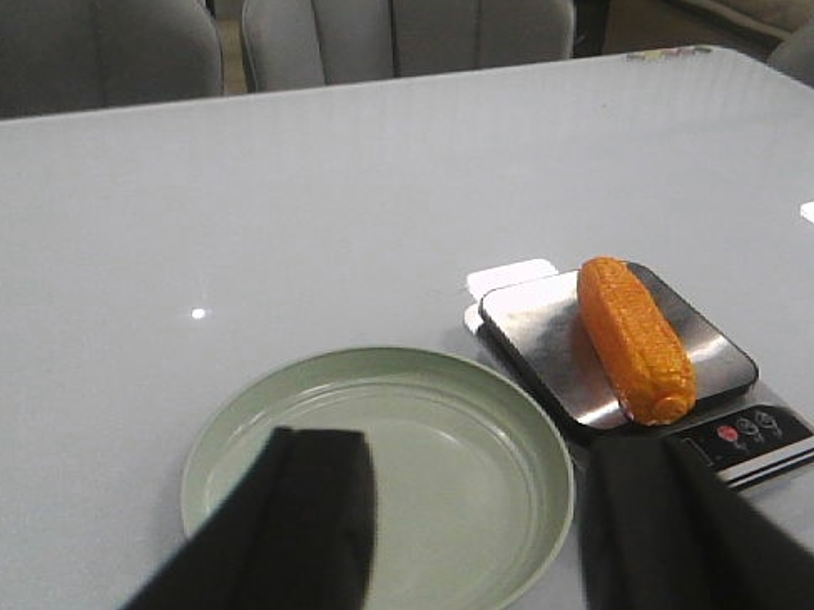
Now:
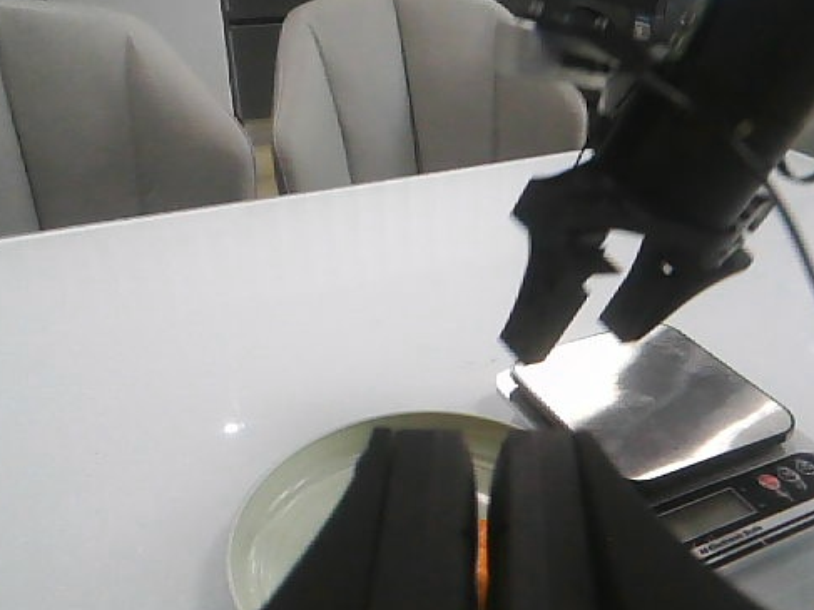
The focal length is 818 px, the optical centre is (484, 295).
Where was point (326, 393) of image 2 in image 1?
[290, 317]
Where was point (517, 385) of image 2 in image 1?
[484, 321]
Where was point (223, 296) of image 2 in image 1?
[185, 205]
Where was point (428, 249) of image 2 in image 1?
[402, 163]
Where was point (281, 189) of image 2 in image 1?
[251, 82]
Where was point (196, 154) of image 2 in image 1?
[160, 40]
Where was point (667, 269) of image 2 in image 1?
moved
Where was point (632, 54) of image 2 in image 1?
moved
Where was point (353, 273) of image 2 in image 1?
[322, 186]
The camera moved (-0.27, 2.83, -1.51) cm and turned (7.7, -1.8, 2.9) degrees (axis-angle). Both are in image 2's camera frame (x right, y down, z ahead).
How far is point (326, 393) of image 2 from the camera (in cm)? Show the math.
In image 1: (290, 317)
Lens distortion: small
Corrected for the turn = (290, 317) rotated by (-7.7, 1.8, -2.9) degrees = (319, 437)
Parallax in y = 437 - 393 = 44 px
Pixels from centre = 437 - 295 = 142 px
Depth = (focal length * move down - pixels from centre * move ahead) / parallax = (818 * 2.83 - 142 * (-1.51)) / 44 = (2314.94 - (-214.42)) / 44 = 2529.36 / 44 = 57.5 cm
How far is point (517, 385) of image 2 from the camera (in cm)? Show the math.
In image 1: (484, 321)
Lens distortion: small
Corrected for the turn = (484, 321) rotated by (-7.7, 1.8, -2.9) degrees = (514, 432)
Parallax in y = 432 - 385 = 47 px
Pixels from centre = 432 - 295 = 137 px
Depth = (focal length * move down - pixels from centre * move ahead) / parallax = (818 * 2.83 - 137 * (-1.51)) / 47 = (2314.94 - (-206.87)) / 47 = 2521.81 / 47 = 53.7 cm
